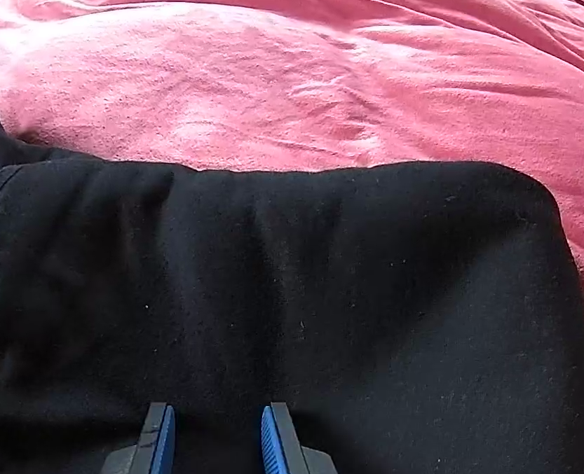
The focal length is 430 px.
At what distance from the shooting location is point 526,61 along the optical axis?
280mm

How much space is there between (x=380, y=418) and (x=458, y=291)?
45mm

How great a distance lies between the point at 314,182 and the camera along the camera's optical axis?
0.14 m

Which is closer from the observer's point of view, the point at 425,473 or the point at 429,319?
the point at 425,473

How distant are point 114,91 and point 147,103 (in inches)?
1.06

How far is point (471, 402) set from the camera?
110mm

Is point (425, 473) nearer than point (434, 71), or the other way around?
point (425, 473)

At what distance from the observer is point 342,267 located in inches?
5.07

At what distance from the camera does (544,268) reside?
0.409 ft

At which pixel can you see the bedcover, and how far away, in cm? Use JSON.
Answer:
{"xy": [324, 45], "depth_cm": 31.5}

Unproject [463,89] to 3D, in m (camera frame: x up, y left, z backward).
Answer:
(0.102, -0.118, -0.264)

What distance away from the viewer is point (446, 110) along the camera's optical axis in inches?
10.11

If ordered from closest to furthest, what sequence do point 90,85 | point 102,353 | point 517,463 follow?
point 517,463 < point 102,353 < point 90,85

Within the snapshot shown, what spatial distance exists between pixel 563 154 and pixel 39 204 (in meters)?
0.27

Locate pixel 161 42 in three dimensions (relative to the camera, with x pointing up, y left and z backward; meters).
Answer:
(0.152, 0.092, -0.295)

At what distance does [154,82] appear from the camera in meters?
0.27

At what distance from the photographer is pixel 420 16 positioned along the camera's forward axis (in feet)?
1.14

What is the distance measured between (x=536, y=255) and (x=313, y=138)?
153 millimetres
